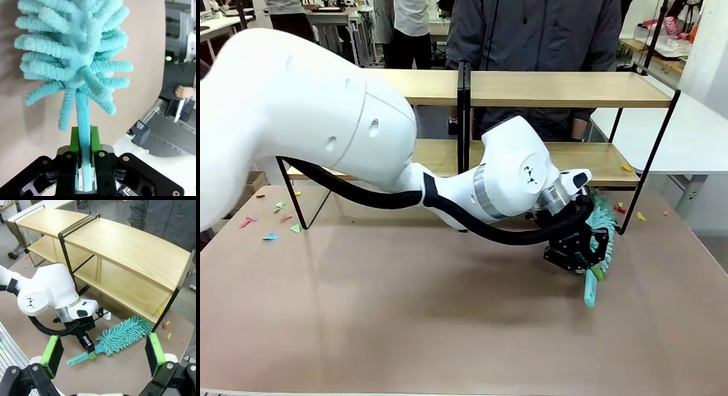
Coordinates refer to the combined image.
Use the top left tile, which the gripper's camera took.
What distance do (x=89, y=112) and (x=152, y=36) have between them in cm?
25.0

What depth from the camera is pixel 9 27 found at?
106 mm

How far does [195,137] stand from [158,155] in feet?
3.021

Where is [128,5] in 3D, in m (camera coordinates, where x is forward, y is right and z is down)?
(0.199, 0.051, -0.144)

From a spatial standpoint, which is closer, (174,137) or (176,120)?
(176,120)

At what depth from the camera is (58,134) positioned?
7.97 inches

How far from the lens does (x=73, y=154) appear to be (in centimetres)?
10.4

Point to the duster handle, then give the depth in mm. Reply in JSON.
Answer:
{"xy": [84, 110], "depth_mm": 113}

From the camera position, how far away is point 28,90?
0.146 metres

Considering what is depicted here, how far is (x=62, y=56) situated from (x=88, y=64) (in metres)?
0.019

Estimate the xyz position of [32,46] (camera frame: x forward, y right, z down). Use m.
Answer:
(0.076, -0.037, -0.030)

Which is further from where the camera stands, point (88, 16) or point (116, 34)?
point (116, 34)

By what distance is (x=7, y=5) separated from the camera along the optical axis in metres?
0.095

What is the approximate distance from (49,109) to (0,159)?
92 mm

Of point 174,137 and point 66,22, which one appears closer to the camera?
point 66,22

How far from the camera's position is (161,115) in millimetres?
3181

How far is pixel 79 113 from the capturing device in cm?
11.4

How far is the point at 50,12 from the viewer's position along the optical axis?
0.227ft
